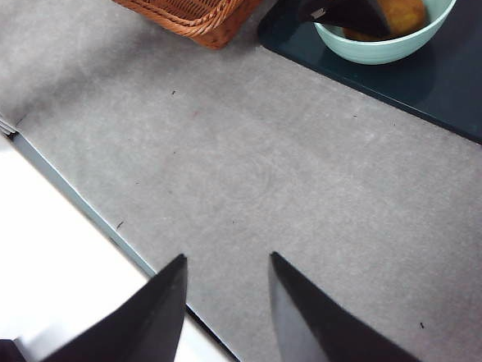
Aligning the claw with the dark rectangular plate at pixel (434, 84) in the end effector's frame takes 182 millimeters right and 30 millimeters up.
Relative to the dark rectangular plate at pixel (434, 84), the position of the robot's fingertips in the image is lower.
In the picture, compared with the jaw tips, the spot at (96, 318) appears lower.
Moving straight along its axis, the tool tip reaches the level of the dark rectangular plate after 229 millimeters.
